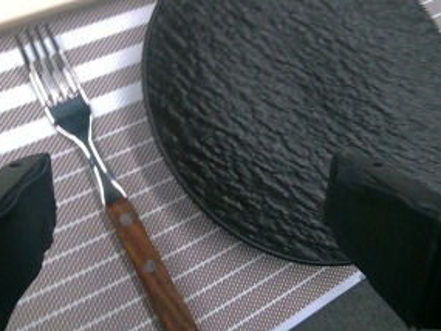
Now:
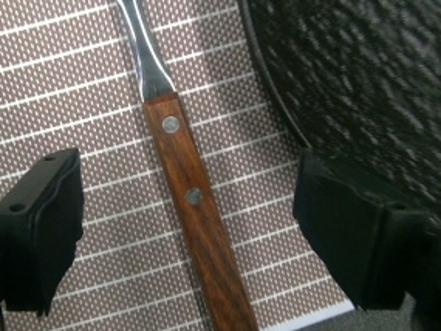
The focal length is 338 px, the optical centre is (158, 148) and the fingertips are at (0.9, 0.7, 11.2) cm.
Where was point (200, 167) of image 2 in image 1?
[150, 246]
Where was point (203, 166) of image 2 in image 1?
[154, 245]
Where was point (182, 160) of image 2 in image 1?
[137, 241]
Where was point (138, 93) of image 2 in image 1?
[101, 201]
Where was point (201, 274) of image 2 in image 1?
[165, 325]
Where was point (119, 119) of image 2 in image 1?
[91, 221]
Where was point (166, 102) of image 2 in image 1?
[121, 205]
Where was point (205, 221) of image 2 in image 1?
[160, 283]
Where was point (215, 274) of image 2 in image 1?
[175, 322]
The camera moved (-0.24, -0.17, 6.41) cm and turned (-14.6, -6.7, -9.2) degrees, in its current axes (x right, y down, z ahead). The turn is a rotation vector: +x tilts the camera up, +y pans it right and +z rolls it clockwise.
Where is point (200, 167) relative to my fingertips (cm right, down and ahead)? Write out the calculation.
In image 1: (150, 246)
Lens distortion: small
Corrected for the turn = (150, 246) rotated by (14.6, 6.7, 9.2) degrees = (181, 158)
Parallax in x = 181 - 200 = -19 px
Pixels from centre = 181 - 158 = 23 px
Depth = (focal length · move right - pixels from centre · move ahead) / parallax = (338 · (-0.24) - 23 · 6.41) / (-19) = (-81.12 - 147.43) / (-19) = -228.55 / (-19) = 12.0 cm
Right of the camera = (x - centre x) · depth / focal length = (200 - 158) · 12.0 / 338 = 1.5 cm
Down from the camera = (y - centre y) · depth / focal length = (167 - 148) · 12.0 / 338 = 0.7 cm
From the fingertips = (right, down, depth) - fingertips = (1.5, 0.7, 12.0) - (0.9, 0.7, 11.2) = (0.6, 0.0, 0.8) cm
Would closing now pinch that exact spot? maybe
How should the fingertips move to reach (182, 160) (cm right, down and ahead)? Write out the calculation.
In image 1: (137, 241)
Lens distortion: small
Corrected for the turn = (137, 241) rotated by (14.6, 6.7, 9.2) degrees = (169, 152)
Parallax in x = 169 - 182 = -13 px
Pixels from centre = 169 - 158 = 11 px
Depth = (focal length · move right - pixels from centre · move ahead) / parallax = (338 · (-0.24) - 11 · 6.41) / (-13) = (-81.12 - 70.51) / (-13) = -151.63 / (-13) = 11.7 cm
Right of the camera = (x - centre x) · depth / focal length = (182 - 158) · 11.7 / 338 = 0.8 cm
Down from the camera = (y - centre y) · depth / focal length = (160 - 148) · 11.7 / 338 = 0.4 cm
From the fingertips = (right, down, depth) - fingertips = (0.8, 0.4, 11.7) - (0.9, 0.7, 11.2) = (-0.1, -0.3, 0.5) cm
Would closing now pinch that exact spot? maybe
